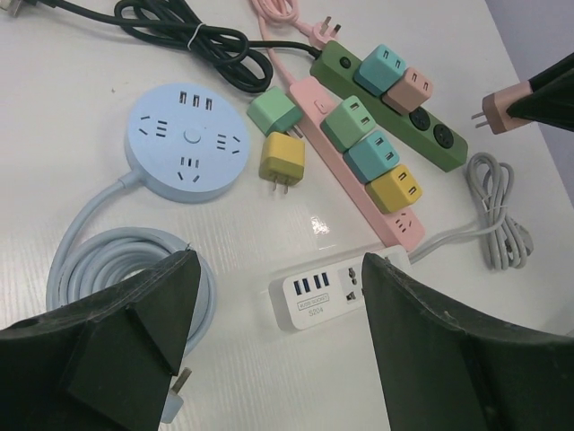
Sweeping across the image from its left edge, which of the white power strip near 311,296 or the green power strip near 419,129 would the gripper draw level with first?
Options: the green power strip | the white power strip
the white power strip
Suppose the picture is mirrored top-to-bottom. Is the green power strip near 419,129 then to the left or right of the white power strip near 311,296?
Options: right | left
right
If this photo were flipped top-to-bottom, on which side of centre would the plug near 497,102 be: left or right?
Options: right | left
right
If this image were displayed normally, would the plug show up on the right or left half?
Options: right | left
right
